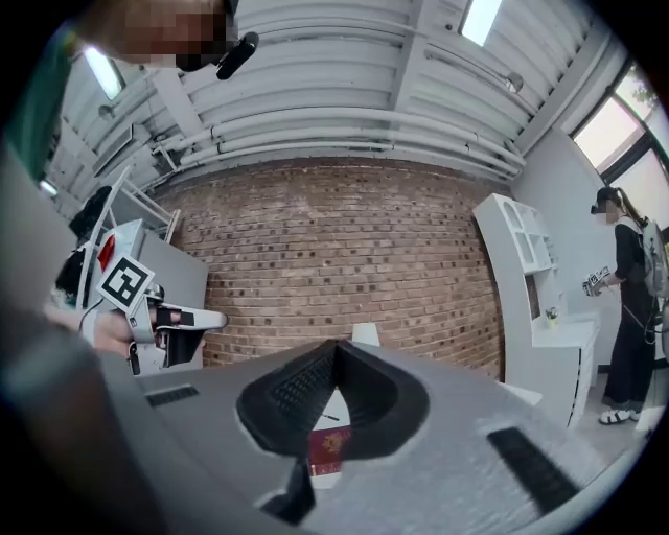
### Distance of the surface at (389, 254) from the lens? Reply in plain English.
101.6 centimeters.

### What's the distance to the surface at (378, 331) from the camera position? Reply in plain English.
It's 86.0 centimeters away.

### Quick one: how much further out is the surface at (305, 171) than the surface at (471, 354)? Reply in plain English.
The surface at (305, 171) is 43.7 centimeters farther back.

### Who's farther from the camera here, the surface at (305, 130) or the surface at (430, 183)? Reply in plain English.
Probably the surface at (430, 183).

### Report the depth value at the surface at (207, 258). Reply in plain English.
I'd estimate 96.3 centimeters.

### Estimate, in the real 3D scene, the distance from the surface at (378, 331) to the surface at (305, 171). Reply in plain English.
That's roughly 135.1 centimeters.

